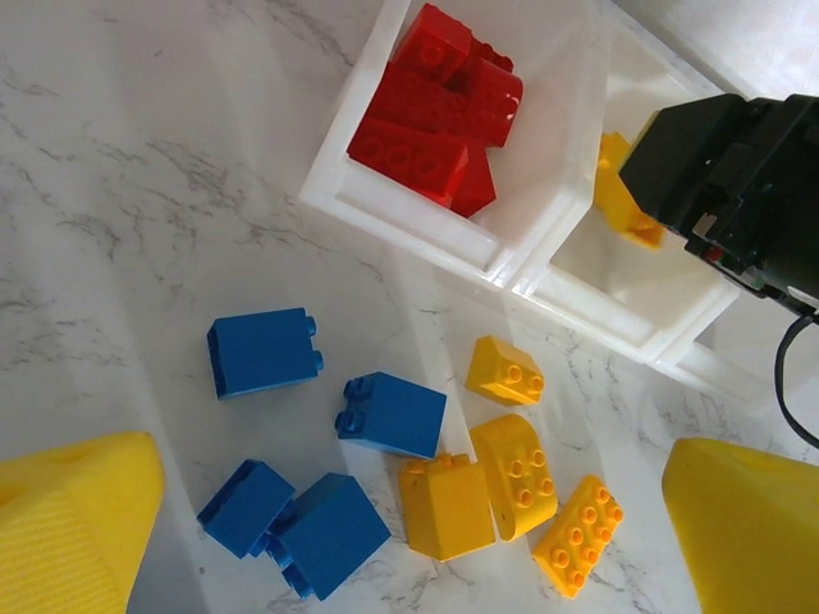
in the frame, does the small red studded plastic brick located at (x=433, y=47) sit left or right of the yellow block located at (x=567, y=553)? left
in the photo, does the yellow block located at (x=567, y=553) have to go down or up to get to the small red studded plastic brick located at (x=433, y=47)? up
